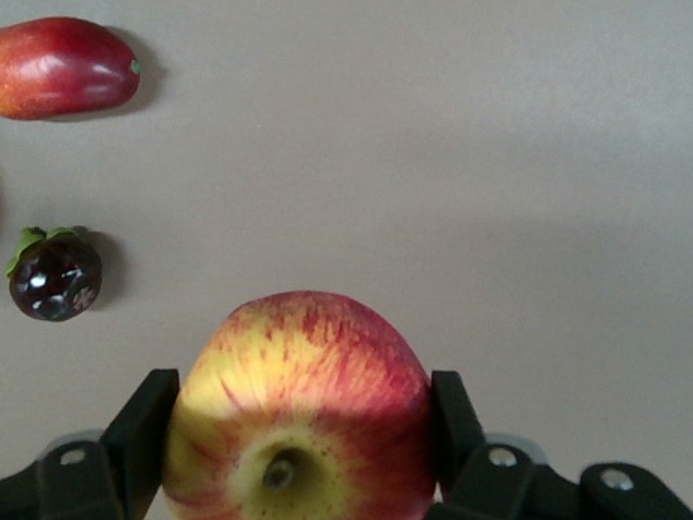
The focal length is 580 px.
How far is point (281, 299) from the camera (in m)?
0.140
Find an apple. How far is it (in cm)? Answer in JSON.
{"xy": [299, 444], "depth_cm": 12.2}
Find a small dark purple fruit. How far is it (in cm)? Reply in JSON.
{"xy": [56, 266], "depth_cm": 39.3}
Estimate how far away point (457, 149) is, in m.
0.435
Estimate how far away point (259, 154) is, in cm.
43.0
